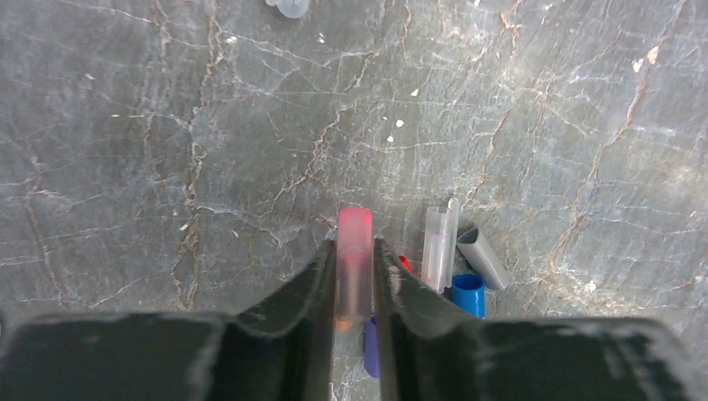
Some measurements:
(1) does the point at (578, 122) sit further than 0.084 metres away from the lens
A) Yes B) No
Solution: A
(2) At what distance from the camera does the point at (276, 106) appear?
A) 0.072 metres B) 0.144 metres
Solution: B
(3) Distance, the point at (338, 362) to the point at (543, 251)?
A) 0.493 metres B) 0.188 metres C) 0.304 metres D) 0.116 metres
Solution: D
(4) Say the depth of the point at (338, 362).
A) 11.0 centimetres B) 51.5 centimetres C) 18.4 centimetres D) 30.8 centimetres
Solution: C
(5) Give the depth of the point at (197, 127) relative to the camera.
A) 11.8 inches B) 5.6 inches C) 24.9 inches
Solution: B
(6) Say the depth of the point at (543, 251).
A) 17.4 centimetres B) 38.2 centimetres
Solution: A
